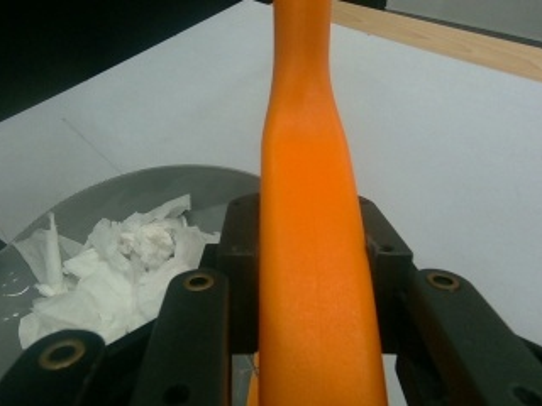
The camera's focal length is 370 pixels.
lens-to-brush handle located at (309, 254) distance (centimeters) = 7.7
camera-to-surface at (46, 151) distance (centimeters) = 32.0
viewer distance to the surface at (126, 134) (centimeters) = 32.6
lens-to-surface at (502, 142) distance (centimeters) = 27.4
camera range to the surface at (432, 46) (centimeters) = 40.2
est. distance the surface at (46, 151) to the brush handle located at (309, 254) (centimeters) = 32.4
the surface at (417, 185) to the surface at (283, 246) straight line (centimeters) = 20.4
